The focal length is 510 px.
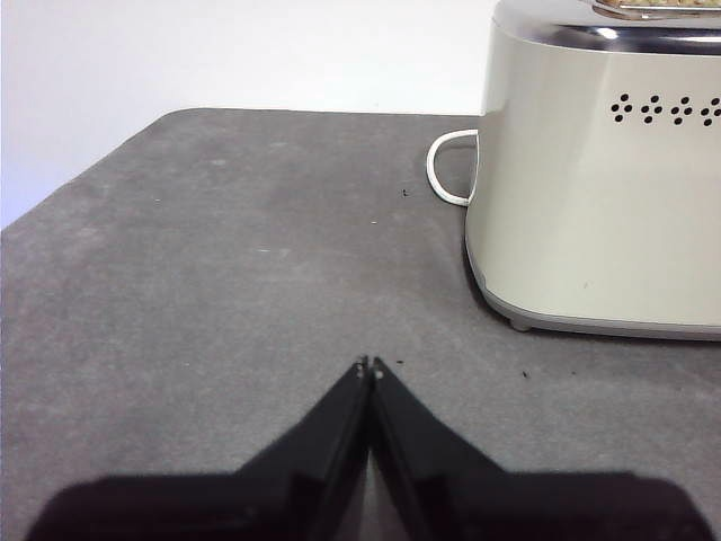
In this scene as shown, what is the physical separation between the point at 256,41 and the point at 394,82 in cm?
19.7

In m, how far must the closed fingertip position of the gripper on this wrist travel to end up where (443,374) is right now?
0.173

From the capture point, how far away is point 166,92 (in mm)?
733

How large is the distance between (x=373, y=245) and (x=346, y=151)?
0.225 metres

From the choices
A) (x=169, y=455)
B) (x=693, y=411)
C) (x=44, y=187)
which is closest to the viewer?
(x=169, y=455)

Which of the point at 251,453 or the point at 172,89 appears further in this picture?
the point at 172,89

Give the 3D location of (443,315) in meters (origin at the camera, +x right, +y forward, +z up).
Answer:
(0.050, 0.344, -0.030)

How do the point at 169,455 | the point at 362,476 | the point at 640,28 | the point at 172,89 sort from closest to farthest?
the point at 362,476 < the point at 640,28 < the point at 169,455 < the point at 172,89

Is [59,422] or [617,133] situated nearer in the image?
[617,133]

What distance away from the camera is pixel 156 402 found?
28.0 cm

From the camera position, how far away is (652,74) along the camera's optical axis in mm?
229

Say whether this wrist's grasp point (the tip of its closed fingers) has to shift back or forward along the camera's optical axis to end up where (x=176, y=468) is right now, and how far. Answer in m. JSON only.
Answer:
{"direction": "forward", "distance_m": 0.114}

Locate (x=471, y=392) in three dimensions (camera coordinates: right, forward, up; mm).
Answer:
(57, 286, -68)

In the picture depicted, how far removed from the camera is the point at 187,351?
0.315m

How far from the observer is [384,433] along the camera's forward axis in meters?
0.096

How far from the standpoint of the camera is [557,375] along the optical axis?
11.70 inches

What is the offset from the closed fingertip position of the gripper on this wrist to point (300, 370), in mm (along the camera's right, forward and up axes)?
(-40, 168, -31)

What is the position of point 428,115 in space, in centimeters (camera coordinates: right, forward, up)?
(8.6, 73.6, 22.4)

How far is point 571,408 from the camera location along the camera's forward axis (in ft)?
0.908

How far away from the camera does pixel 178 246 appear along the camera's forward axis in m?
0.421

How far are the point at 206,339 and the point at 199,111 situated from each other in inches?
20.46

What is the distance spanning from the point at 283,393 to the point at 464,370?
0.106 m

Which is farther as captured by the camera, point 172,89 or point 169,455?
point 172,89

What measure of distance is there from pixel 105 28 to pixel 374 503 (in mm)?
720

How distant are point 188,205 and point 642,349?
39.3 cm

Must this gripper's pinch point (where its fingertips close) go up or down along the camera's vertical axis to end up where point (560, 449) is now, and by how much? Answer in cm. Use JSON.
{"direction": "down", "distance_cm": 6.2}

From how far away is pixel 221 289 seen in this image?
1.214 ft
